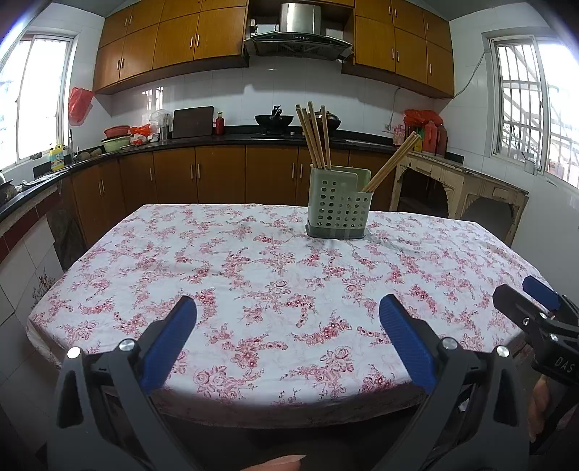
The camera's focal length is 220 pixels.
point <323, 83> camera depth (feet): 5.7
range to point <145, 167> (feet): 4.8
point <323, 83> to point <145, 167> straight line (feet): 5.8
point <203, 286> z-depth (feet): 1.0
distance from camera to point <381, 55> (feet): 4.3
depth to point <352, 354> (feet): 0.7
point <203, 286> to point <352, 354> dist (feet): 0.7
